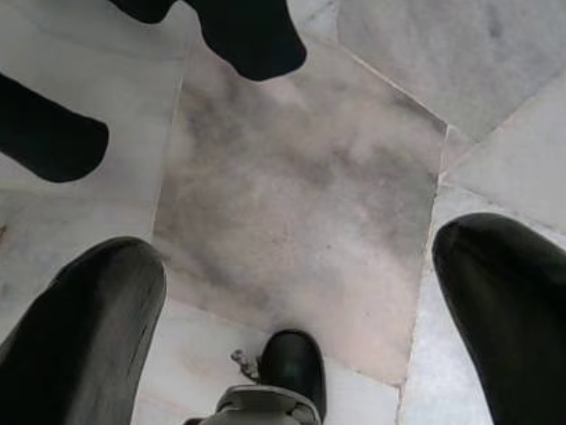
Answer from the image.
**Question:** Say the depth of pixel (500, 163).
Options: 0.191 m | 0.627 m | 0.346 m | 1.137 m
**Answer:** 0.627 m

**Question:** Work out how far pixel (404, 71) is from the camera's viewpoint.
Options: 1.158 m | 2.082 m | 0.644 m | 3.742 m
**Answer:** 0.644 m

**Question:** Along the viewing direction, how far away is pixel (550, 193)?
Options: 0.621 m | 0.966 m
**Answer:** 0.621 m

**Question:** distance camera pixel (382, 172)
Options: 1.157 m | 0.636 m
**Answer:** 0.636 m

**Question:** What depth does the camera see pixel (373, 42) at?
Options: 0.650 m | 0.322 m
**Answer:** 0.650 m

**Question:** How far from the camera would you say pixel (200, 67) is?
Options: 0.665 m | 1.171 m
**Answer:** 0.665 m

